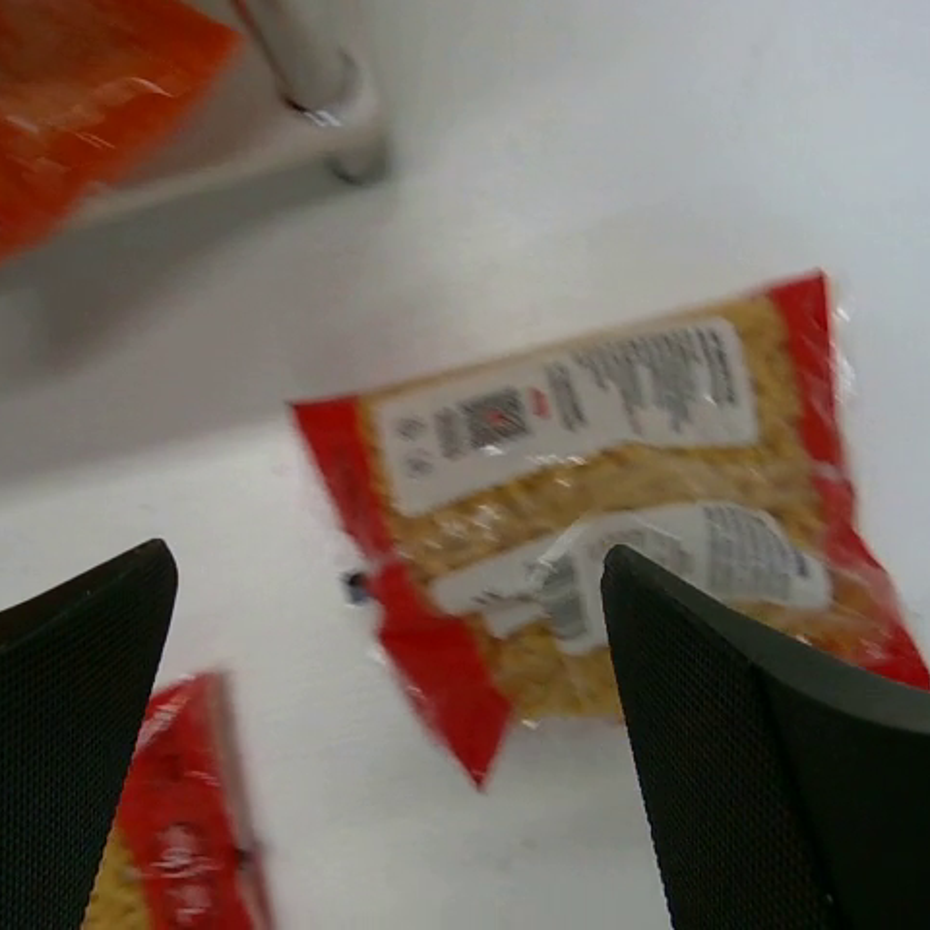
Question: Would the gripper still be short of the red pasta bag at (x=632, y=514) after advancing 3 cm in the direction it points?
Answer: yep

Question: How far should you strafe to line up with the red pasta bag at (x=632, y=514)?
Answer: right 7.7 cm

